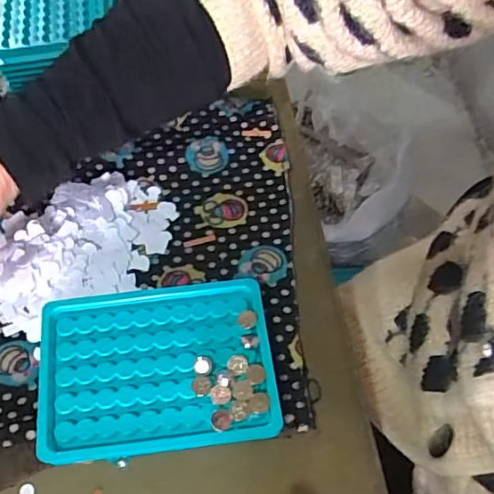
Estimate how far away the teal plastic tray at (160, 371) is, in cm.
32.3
